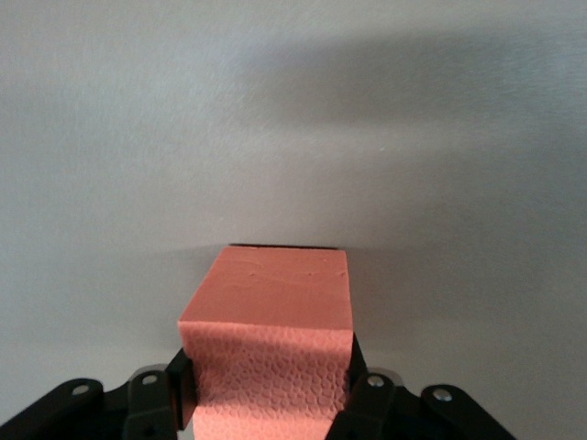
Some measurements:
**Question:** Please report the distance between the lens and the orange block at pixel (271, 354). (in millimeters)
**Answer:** Close to 129 mm.

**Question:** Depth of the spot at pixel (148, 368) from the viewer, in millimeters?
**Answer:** Close to 215 mm.

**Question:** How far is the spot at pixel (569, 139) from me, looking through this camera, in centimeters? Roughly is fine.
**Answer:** Its depth is about 15 cm.

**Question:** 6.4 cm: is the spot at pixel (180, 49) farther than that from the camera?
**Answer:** yes

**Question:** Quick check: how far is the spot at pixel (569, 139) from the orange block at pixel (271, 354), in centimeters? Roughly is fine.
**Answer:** I get 15 cm.

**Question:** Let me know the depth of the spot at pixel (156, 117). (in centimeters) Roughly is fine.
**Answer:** Somewhere near 16 cm.

